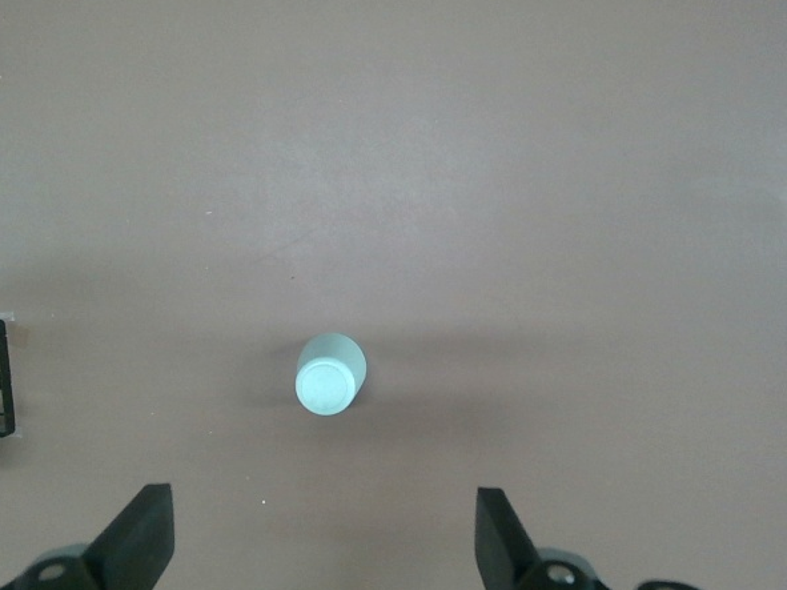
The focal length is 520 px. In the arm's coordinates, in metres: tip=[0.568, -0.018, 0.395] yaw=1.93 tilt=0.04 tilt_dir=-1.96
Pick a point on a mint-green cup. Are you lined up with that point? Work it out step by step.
Mint-green cup: at (332, 364)
Going straight down, the gripper lands at: (360, 334)
Gap right in the picture ≈ -0.025 m
Gap up in the picture ≈ -0.016 m
Picture right, in the arm's axes = (cos(yaw), sin(yaw)) = (cos(1.93), sin(1.93)) = (-0.352, 0.936)
Picture up, in the arm's axes = (-sin(yaw), cos(yaw)) = (-0.936, -0.352)
Move = gap right × picture right + gap up × picture up = -0.025 × (-0.352, 0.936) + (-0.016) × (-0.936, -0.352) = (0.024, -0.018) m
Goal = tip + move = (0.568, -0.018) + (0.024, -0.018) = (0.592, -0.036) m
Distance to move = √(0.024² + (-0.018)²) = 0.030 m
Lined up (within 0.02 m)? 0.030 ≥ 0.02, so no
